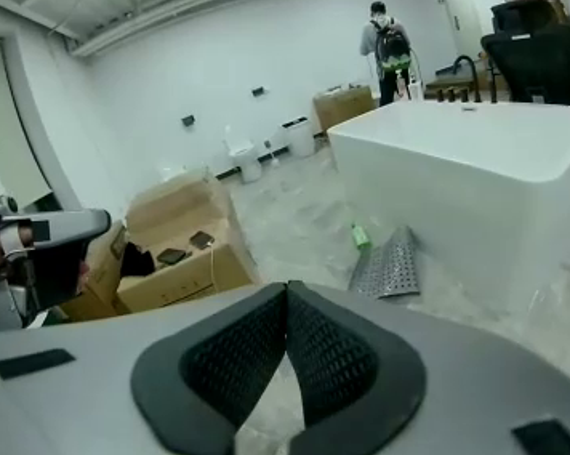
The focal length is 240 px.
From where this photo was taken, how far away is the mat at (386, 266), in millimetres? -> About 1137 millimetres.
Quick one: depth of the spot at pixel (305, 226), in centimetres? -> Looks like 179.8 centimetres.
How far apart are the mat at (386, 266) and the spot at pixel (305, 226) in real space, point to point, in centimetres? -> About 76.8 centimetres, straight-line.
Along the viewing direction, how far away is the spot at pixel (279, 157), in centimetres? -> 362.3 centimetres.
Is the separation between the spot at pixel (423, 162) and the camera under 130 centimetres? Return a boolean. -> true
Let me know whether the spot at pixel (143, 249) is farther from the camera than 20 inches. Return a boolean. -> true
